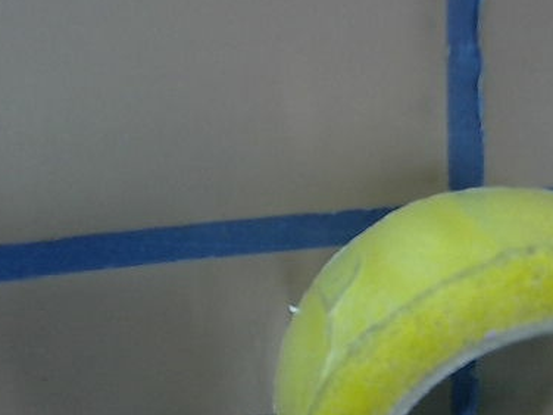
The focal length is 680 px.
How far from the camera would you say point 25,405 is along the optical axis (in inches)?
8.26

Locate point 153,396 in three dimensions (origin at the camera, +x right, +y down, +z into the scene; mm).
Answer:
(-39, 59, 213)

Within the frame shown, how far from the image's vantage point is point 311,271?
0.687 ft

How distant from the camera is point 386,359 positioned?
110 millimetres

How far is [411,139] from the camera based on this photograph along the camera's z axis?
0.204 m

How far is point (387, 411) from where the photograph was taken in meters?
0.114

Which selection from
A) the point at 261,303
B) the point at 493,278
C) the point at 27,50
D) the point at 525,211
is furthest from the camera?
the point at 261,303

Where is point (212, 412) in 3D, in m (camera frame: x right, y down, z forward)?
(-0.020, 0.065, 0.216)

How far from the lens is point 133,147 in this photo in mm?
197

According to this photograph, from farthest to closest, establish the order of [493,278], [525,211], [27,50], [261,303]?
[261,303] → [27,50] → [525,211] → [493,278]

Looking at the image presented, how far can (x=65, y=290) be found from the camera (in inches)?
8.01

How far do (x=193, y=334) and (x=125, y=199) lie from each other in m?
0.047

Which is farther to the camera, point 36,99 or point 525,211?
point 36,99

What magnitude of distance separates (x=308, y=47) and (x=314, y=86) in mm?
11

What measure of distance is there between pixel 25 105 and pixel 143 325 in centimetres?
7.4

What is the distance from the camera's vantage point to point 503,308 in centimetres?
10.6

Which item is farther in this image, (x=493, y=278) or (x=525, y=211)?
(x=525, y=211)

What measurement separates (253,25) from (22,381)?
0.128 metres

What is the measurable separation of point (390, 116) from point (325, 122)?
0.019 meters

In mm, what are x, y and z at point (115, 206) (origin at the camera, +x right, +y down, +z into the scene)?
(-47, 0, 200)

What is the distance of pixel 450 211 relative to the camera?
0.129 m

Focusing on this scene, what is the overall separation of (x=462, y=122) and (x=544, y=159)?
0.029 meters

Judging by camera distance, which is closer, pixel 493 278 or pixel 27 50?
pixel 493 278
